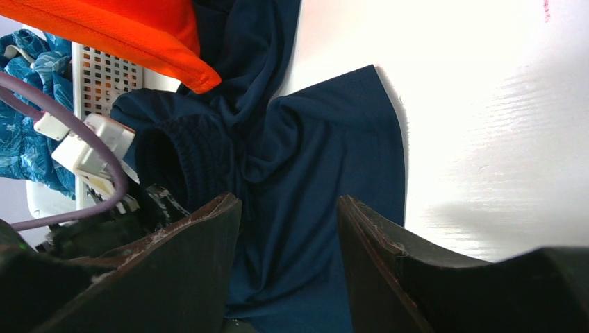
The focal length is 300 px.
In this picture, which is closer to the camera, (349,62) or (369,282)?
(369,282)

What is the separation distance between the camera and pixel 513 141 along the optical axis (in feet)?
0.605

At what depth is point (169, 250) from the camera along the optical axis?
0.075 m

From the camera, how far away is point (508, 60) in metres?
0.185

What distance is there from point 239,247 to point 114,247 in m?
0.114

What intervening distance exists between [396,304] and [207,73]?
26.4 centimetres

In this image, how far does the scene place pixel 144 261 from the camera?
0.059 m

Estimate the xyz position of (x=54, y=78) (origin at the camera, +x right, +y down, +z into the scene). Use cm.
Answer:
(-28.5, -10.4, 35.5)

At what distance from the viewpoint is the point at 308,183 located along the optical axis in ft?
0.907

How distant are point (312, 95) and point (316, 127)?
0.028 metres

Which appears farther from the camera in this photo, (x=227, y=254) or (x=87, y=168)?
(x=87, y=168)

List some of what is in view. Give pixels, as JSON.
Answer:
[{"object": "purple cable", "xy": [119, 182]}]

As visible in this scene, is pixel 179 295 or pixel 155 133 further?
pixel 155 133

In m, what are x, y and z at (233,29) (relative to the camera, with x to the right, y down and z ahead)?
(-0.060, -0.138, 0.302)

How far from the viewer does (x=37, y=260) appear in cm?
3.7

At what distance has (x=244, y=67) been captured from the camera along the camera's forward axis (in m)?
0.307

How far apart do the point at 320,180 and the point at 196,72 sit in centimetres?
15.2

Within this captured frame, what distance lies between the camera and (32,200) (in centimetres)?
51.3
